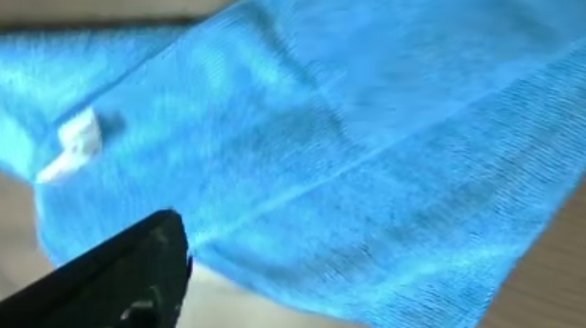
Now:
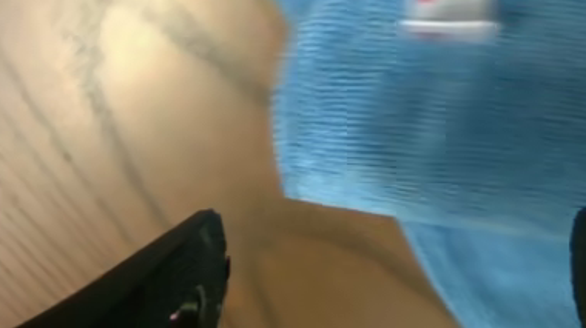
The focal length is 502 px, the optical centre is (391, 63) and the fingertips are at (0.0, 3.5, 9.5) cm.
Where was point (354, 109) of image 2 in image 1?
[81, 223]
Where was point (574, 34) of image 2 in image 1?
[155, 111]
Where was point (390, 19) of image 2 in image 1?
[68, 169]
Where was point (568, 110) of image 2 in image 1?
[183, 149]
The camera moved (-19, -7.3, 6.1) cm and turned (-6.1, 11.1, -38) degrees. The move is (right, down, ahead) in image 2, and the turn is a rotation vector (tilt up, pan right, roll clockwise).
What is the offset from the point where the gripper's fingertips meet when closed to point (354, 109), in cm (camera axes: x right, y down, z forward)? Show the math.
Same point in image 1: (81, 223)
Lens distortion: small
Without the rotation = (81, 223) rotated by (6.1, -11.1, 38) degrees = (-88, -102)
Shift in x = -88 - 354 = -442 px
Pixels from centre = -88 - 391 = -479 px
Depth = (focal length * move right - pixels from centre * move ahead) / shift = (502 * (-19) - (-479) * 6.1) / (-442) = (-9538 - (-2921.9)) / (-442) = -6616.1 / (-442) = 15.0 cm
Right of the camera = (x - centre x) * depth / focal length = (354 - 391) * 15.0 / 502 = -1.1 cm
Down from the camera = (y - centre y) * depth / focal length = (109 - 63) * 15.0 / 502 = 1.4 cm
From the fingertips = (right, down, depth) - fingertips = (-1.1, 1.4, 15.0) - (0.0, 3.5, 9.5) = (-1.1, -2.1, 5.5) cm
Would closing now pinch that exact spot? no
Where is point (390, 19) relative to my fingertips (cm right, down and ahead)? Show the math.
Same point in image 1: (68, 169)
Lens distortion: small
Without the rotation = (68, 169) rotated by (6.1, -11.1, 38) degrees = (-66, -162)
Shift in x = -66 - 390 = -456 px
Pixels from centre = -66 - 391 = -457 px
Depth = (focal length * move right - pixels from centre * move ahead) / shift = (502 * (-19) - (-457) * 6.1) / (-456) = (-9538 - (-2787.7)) / (-456) = -6750.3 / (-456) = 14.8 cm
Right of the camera = (x - centre x) * depth / focal length = (390 - 391) * 14.8 / 502 = 0.0 cm
Down from the camera = (y - centre y) * depth / focal length = (19 - 63) * 14.8 / 502 = -1.3 cm
From the fingertips = (right, down, depth) - fingertips = (0.0, -1.3, 14.8) - (0.0, 3.5, 9.5) = (0.0, -4.8, 5.3) cm
Would closing now pinch that exact spot? no
